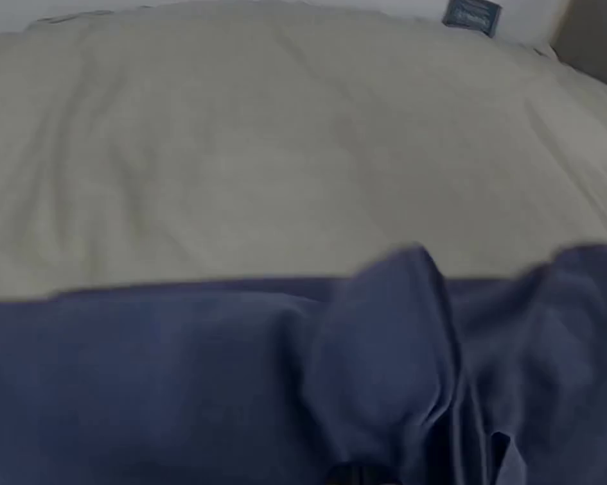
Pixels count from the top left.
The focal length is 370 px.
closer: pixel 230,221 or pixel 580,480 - Pixel 580,480
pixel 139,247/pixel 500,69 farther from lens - Pixel 500,69
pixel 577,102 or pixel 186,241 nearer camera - Pixel 186,241
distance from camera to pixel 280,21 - 570 mm
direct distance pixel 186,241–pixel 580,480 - 218 mm
